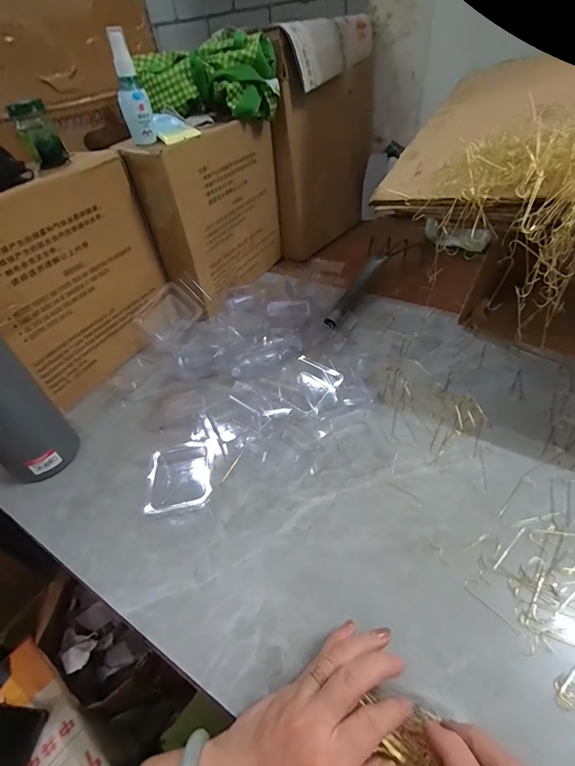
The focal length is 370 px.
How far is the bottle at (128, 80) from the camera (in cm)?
48.5
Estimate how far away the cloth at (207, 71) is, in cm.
58.7
